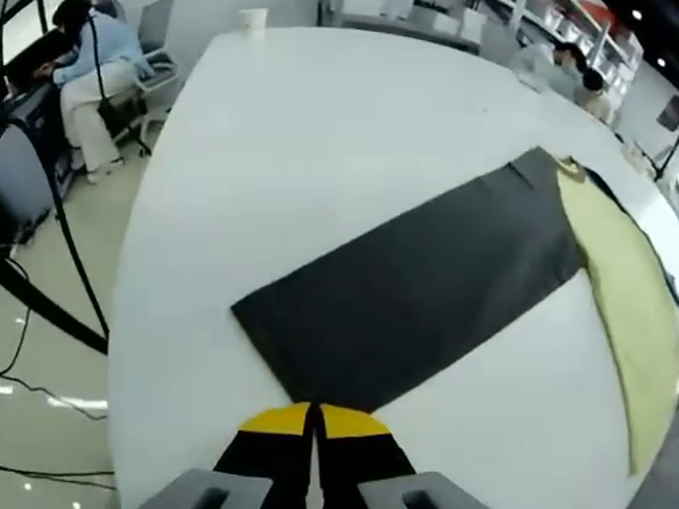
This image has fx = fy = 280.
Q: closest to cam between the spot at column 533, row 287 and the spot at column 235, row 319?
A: The spot at column 235, row 319
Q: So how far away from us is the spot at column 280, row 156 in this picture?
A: 0.25 m
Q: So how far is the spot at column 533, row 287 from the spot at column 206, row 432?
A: 0.26 m
